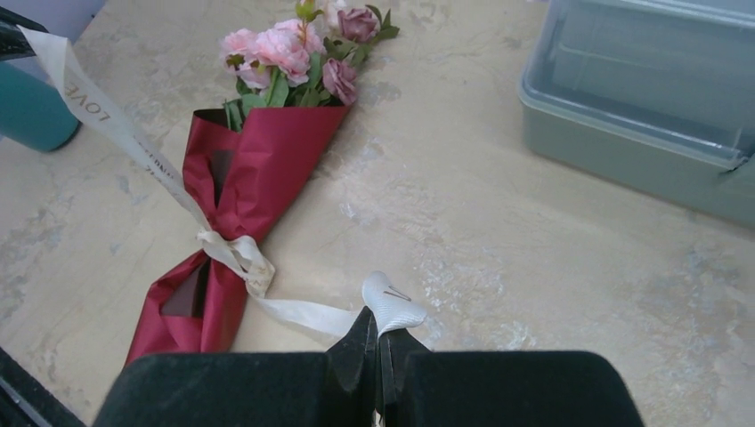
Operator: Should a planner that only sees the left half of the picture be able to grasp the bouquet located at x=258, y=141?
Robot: Yes
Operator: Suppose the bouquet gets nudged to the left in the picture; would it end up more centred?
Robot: No
